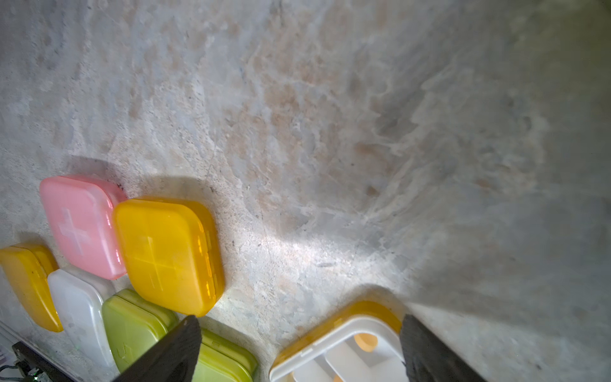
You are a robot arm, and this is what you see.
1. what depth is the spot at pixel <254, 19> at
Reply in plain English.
Close to 9.5 centimeters.
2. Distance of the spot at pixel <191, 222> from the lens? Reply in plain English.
Looks like 12.5 centimeters.
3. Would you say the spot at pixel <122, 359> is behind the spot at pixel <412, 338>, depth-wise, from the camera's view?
Yes.
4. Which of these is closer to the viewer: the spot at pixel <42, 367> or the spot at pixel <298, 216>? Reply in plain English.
Pretty sure it's the spot at pixel <298, 216>.
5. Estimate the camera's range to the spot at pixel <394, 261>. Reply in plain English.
Roughly 10.3 centimeters from the viewpoint.
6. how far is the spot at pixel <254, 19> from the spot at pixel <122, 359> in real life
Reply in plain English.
That's roughly 27.6 centimeters.
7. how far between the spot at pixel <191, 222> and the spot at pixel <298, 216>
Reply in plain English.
Estimated: 6.3 centimeters.
